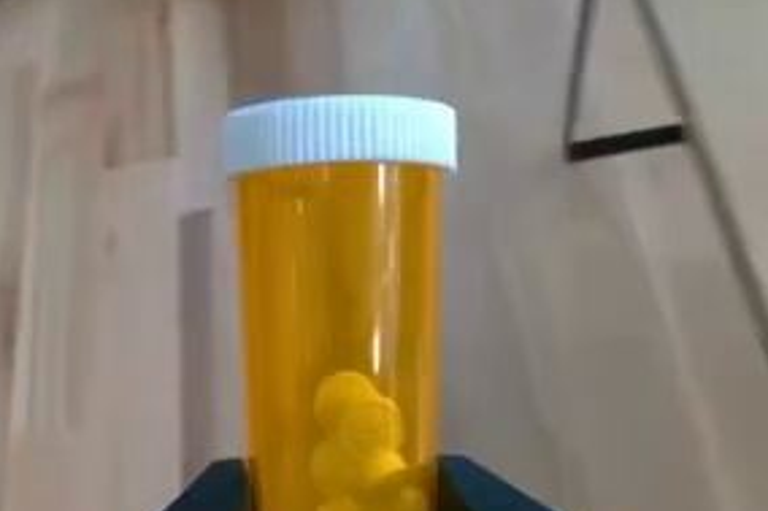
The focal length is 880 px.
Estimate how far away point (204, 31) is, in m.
0.525
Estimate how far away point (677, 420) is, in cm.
36.6
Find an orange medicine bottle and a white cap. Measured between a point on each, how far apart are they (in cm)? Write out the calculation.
Orange medicine bottle: at (342, 163), depth ~ 9.2 cm
White cap: at (293, 131), depth ~ 9.3 cm
Difference across the image ~ 0.6 cm
Depth difference = 9.3 - 9.2 = 0.1 cm
Total distance = sqrt(difference across the image**2 + depth difference**2) = sqrt(0.6**2 + 0.1**2) = 0.6 cm
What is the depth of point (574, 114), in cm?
44.3
